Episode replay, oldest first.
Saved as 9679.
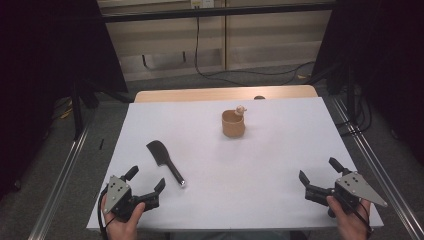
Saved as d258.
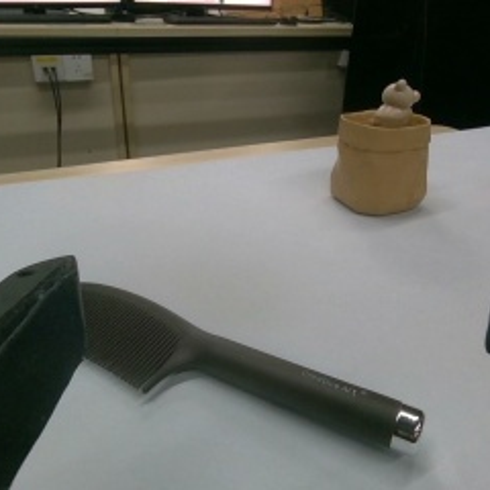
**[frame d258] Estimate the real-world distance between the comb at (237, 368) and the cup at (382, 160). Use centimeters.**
23.0

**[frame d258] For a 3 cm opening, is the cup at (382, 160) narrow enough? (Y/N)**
N

